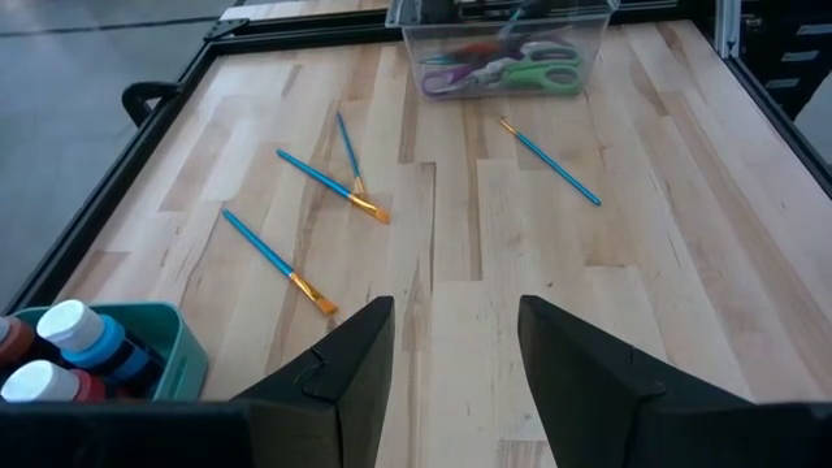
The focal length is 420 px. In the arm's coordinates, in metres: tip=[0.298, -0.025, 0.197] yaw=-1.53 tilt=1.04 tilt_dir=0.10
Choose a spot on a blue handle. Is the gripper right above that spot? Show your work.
Blue handle: at (281, 265)
Going straight down, the gripper lands: below the picture
Gap right in the picture ≈ -0.160 m
Gap up in the picture ≈ 0.173 m
Picture right, in the arm's axes = (cos(yaw), sin(yaw)) = (cos(-1.53), sin(-1.53)) = (0.041, -0.999)
Picture up, in the arm's axes = (-sin(yaw), cos(yaw)) = (0.999, 0.041)
Move = gap right × picture right + gap up × picture up = -0.160 × (0.041, -0.999) + 0.173 × (0.999, 0.041) = (0.166, 0.167) m
Target = tip + move = (0.298, -0.025) + (0.166, 0.167) = (0.464, 0.142) m
Length of the move = √(0.166² + 0.167²) = 0.235 m
Lined up (within 0.02 m)? 0.235 ≥ 0.02, so no
